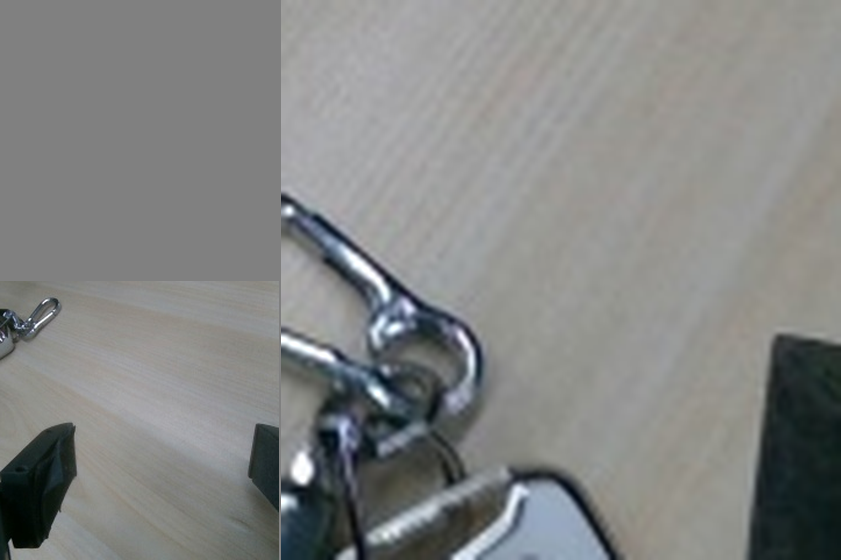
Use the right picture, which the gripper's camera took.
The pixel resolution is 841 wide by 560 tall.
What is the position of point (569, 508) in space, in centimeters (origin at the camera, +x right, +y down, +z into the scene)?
(0.0, 2.7, 13.9)

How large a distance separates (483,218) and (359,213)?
1.7cm

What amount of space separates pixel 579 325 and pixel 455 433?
0.02m

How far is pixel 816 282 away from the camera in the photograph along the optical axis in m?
0.17

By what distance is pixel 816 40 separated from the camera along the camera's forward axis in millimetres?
186

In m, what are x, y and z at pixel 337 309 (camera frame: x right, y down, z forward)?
(-0.031, 0.004, 0.157)

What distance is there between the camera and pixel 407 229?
0.16 m

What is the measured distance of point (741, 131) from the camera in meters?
0.18

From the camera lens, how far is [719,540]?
156 mm

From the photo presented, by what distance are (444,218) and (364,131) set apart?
0.02 meters

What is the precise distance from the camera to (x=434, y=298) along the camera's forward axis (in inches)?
6.32

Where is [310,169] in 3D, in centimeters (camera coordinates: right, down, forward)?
(-3.6, -1.6, 16.4)

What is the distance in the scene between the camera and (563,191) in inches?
6.68

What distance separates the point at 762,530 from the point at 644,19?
0.10m

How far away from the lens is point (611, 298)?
0.17 meters

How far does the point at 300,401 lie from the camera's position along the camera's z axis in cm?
15.2
